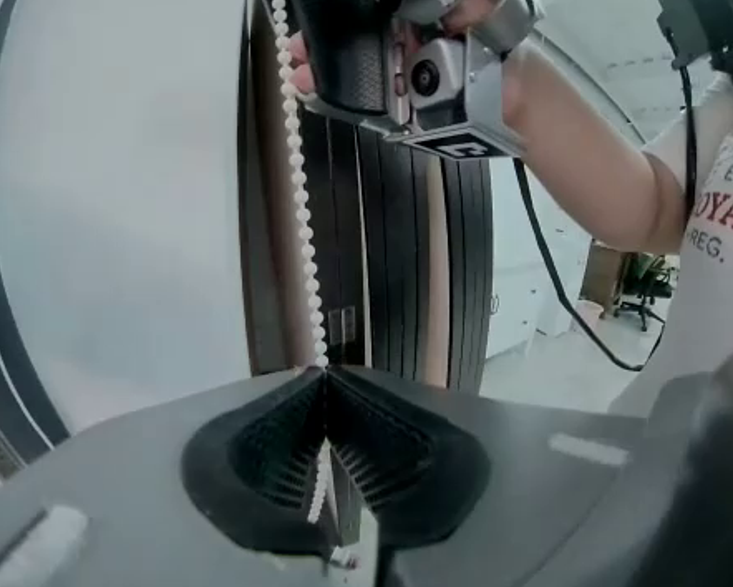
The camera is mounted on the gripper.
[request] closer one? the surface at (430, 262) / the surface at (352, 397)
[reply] surface at (352, 397)
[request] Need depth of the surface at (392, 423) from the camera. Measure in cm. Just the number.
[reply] 8
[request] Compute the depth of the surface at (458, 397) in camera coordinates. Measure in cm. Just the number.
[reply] 8
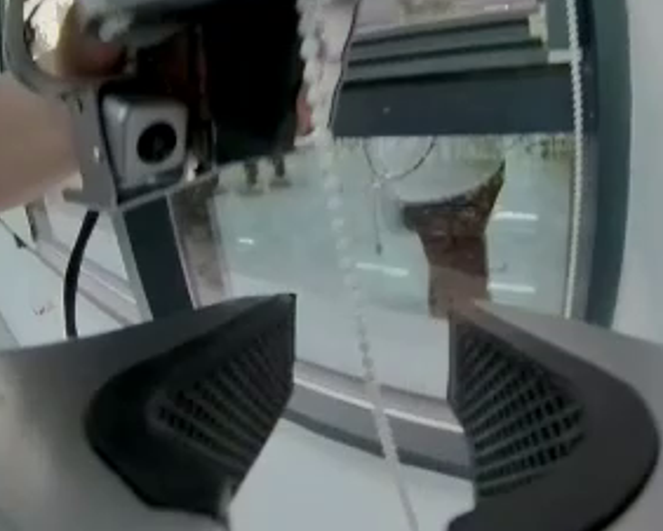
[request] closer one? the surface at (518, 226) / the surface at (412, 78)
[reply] surface at (412, 78)
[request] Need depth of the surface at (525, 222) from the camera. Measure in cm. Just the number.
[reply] 44
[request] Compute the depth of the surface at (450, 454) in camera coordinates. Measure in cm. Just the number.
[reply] 62
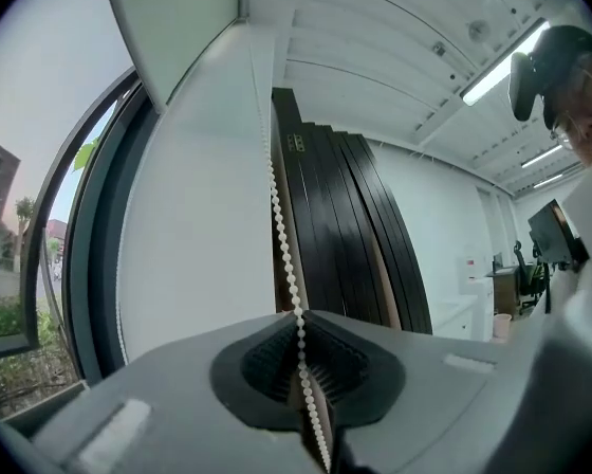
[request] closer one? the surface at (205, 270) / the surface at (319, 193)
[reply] surface at (205, 270)
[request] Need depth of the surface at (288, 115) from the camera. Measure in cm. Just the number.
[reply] 33
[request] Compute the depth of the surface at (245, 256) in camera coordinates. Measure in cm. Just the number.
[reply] 20
